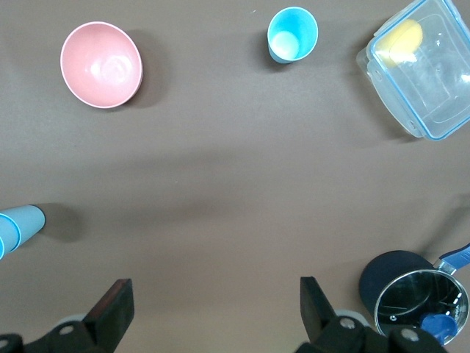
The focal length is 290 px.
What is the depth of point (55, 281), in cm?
60.1
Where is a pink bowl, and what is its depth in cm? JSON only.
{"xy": [100, 58], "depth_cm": 49.7}
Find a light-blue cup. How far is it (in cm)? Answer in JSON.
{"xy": [292, 29], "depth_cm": 48.6}
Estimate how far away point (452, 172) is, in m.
0.548
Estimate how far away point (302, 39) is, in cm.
48.0
